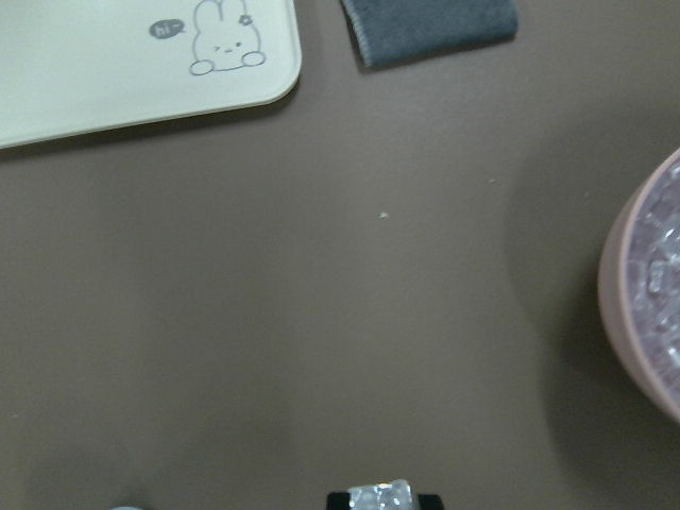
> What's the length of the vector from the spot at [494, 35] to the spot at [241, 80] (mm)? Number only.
196
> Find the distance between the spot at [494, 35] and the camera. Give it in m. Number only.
0.371
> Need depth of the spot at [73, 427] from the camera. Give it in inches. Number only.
14.1
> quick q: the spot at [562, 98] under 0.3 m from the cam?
no
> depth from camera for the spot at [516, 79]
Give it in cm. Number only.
37.4
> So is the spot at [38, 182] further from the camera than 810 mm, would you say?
no
